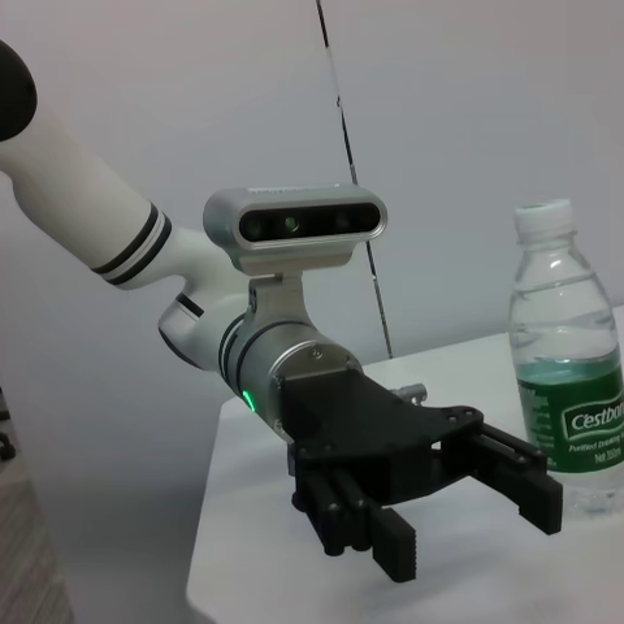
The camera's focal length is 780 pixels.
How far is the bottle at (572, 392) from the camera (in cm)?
43.8
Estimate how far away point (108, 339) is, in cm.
83.3
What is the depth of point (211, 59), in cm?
79.2
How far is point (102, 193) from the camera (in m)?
0.51
